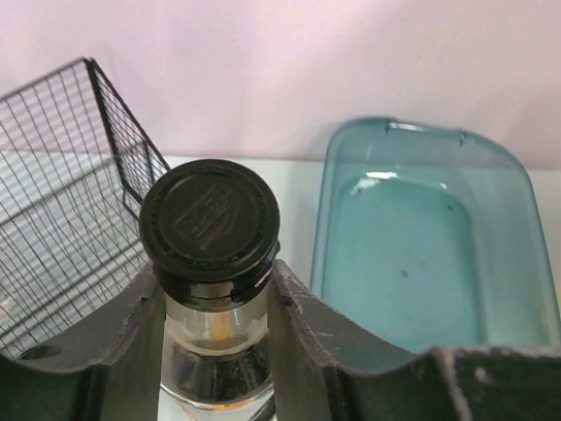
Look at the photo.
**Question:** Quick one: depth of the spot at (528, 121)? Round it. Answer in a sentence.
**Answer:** In this image, the depth of the spot at (528, 121) is roughly 25 in.

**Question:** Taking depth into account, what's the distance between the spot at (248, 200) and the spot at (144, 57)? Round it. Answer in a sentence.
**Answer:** The vector from the spot at (248, 200) to the spot at (144, 57) has a length of 18 in.

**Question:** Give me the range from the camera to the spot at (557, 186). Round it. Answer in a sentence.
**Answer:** Seen from the camera, the spot at (557, 186) lies at a depth of 27 in.

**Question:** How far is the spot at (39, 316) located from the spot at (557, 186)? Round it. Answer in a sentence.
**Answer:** The Euclidean distance from the spot at (39, 316) to the spot at (557, 186) measures 29 in.

